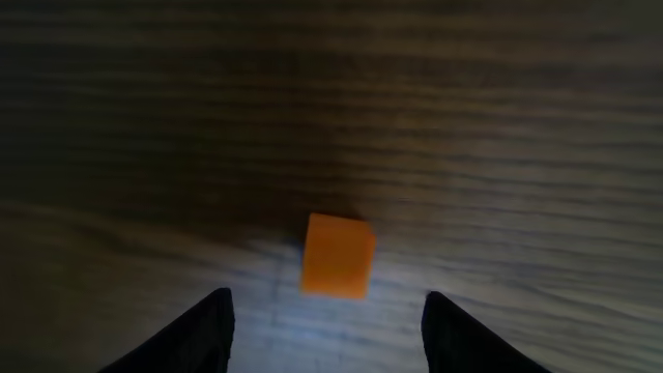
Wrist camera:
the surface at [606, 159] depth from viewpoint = 15.8 centimeters
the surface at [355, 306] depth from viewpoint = 16.3 centimeters
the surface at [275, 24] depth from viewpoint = 14.7 centimeters
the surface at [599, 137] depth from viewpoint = 15.7 centimeters
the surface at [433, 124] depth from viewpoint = 15.4 centimeters
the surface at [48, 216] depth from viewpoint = 15.3 centimeters
